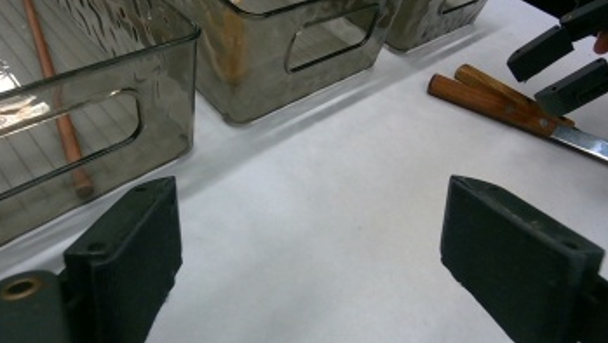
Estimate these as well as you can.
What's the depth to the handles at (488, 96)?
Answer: I'd say 12.0 inches.
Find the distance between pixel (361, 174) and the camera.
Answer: The camera is 9.4 inches from pixel (361, 174).
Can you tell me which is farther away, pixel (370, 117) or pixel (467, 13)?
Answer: Pixel (467, 13) is the more distant one.
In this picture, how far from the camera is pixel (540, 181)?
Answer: 10.8 inches or so.
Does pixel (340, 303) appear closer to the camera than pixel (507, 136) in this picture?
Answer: Yes
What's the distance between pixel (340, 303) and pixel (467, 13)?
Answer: Close to 13.2 inches.
